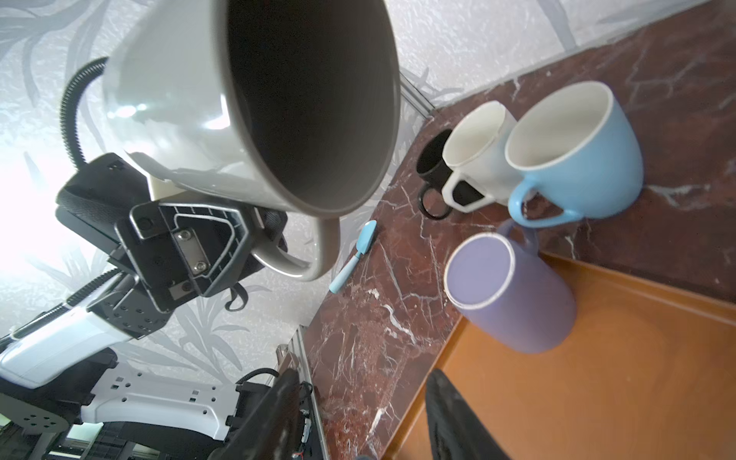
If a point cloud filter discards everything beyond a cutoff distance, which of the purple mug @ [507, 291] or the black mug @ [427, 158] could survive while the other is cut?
the purple mug
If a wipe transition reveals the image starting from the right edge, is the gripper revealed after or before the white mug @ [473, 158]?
after
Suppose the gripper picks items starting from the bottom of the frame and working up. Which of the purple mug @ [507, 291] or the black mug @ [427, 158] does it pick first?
the purple mug
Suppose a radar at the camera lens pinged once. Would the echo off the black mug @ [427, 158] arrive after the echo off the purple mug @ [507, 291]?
yes
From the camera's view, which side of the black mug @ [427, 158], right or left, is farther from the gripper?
right
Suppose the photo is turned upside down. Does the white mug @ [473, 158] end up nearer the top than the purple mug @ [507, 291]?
no
